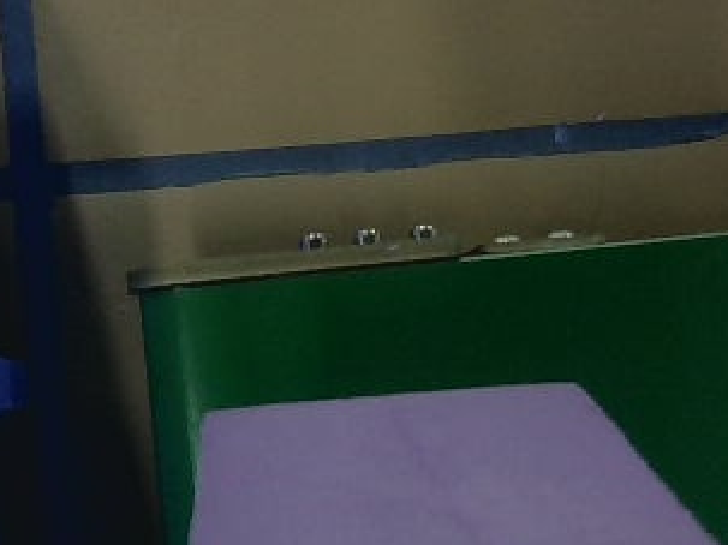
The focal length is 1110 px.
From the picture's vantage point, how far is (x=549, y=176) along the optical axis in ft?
1.161

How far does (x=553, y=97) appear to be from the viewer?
1.170 ft

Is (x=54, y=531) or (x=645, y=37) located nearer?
(x=54, y=531)

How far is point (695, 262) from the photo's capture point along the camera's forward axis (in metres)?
0.283

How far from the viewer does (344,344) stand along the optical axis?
268mm

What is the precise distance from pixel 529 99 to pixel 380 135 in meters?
0.050

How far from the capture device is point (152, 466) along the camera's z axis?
327 mm

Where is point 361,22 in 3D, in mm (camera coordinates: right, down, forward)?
(-1, -78, 350)

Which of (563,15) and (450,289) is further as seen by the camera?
(563,15)

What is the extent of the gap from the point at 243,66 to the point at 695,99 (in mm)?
146

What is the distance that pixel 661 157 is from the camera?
1.180 feet

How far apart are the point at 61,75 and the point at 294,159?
7.4 cm

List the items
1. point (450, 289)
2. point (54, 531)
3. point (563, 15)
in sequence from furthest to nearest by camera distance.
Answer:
point (563, 15) → point (54, 531) → point (450, 289)

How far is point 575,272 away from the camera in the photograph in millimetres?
278

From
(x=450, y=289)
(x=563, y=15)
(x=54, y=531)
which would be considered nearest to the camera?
(x=450, y=289)

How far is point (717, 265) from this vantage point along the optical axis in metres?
0.283

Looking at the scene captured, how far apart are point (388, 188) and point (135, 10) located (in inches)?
3.71

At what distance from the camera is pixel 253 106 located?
34.3 centimetres

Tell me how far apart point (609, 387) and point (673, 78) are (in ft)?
0.433

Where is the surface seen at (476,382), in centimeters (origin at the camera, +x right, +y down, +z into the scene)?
(2.8, 2.7, 27.2)

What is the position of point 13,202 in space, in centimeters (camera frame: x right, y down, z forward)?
(-10.4, -2.1, 33.0)

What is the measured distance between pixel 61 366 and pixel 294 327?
0.311 feet

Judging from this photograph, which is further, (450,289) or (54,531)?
(54,531)
